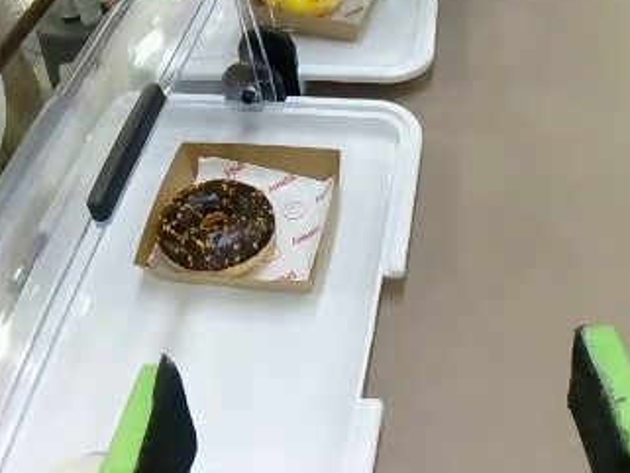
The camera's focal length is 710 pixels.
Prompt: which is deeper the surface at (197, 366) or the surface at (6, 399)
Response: surface at (197, 366)

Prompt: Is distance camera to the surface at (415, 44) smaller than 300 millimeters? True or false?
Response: False

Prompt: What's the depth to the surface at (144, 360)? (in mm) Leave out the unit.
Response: 505

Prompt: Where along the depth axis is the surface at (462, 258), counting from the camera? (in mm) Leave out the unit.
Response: 543

